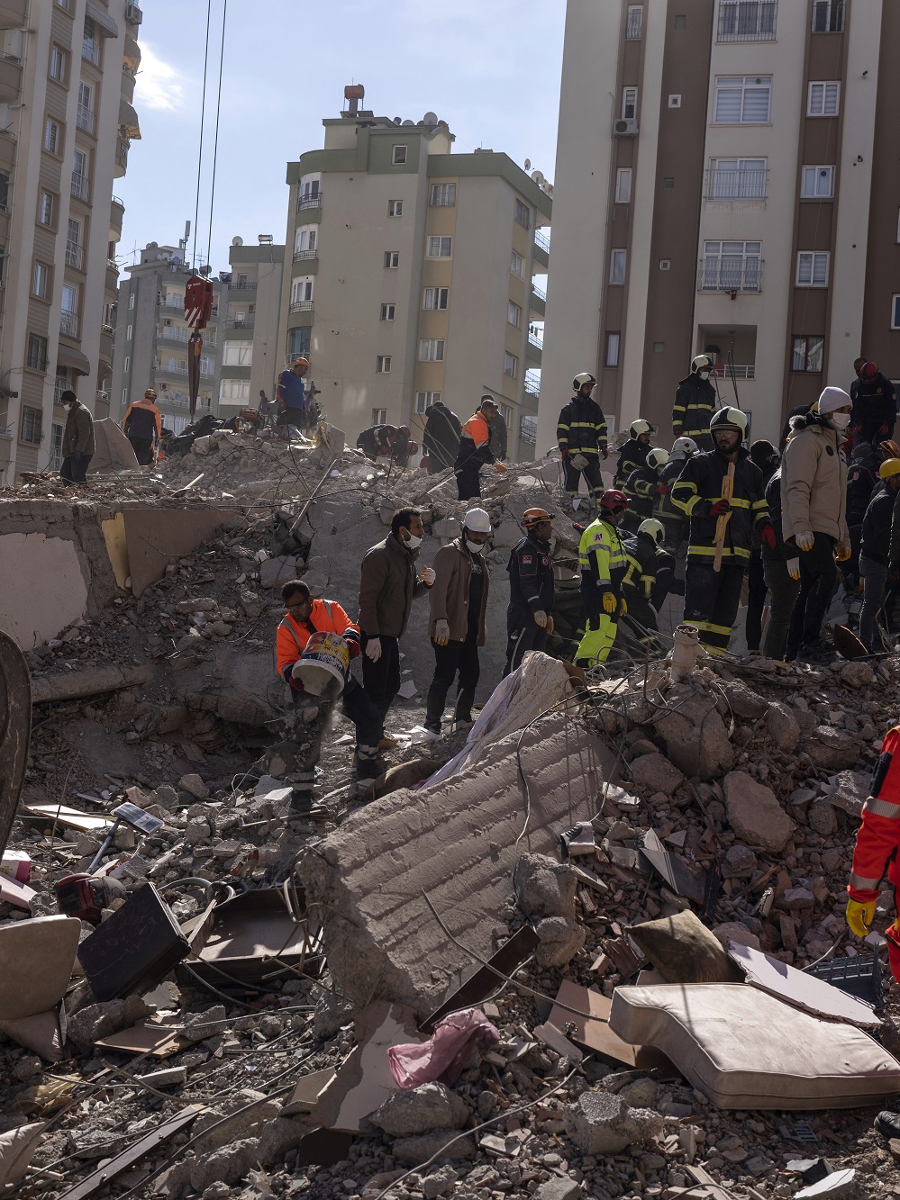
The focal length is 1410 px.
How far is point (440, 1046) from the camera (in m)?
4.918
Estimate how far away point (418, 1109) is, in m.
4.656
